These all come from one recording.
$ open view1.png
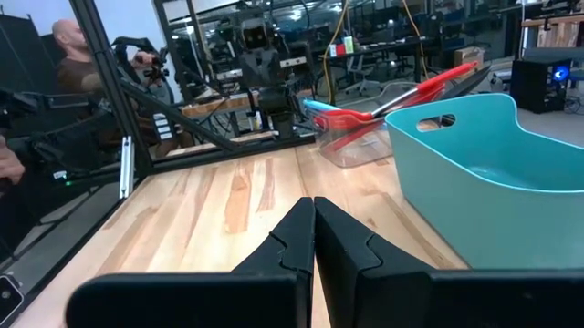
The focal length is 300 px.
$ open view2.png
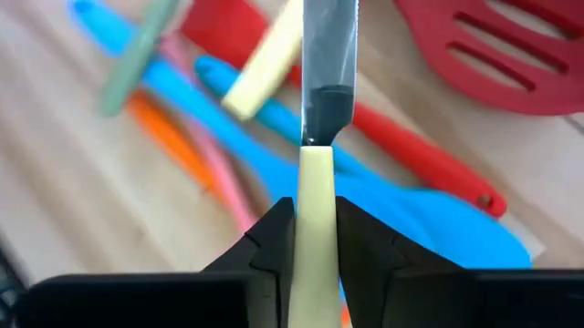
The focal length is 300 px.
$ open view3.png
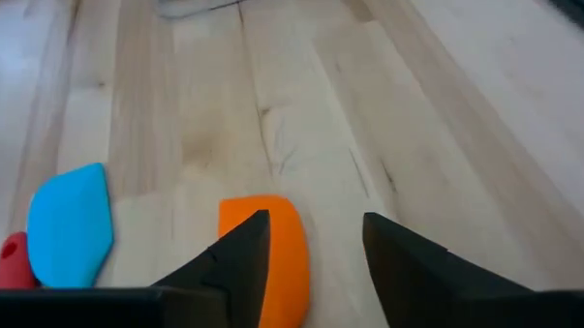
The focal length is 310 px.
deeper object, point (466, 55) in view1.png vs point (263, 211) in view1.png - point (466, 55) in view1.png
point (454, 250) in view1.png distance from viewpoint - 32.2 cm
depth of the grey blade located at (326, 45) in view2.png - 9.7 cm
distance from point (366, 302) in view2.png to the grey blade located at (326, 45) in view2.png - 7.8 cm
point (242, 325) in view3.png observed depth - 7.0 cm
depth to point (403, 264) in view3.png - 7.7 cm
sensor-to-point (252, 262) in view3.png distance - 7.7 cm
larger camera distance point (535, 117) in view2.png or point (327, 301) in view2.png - point (535, 117) in view2.png
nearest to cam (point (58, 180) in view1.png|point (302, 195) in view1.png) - point (302, 195) in view1.png
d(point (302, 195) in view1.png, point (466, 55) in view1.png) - 444.4 cm
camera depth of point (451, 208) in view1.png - 30.4 cm
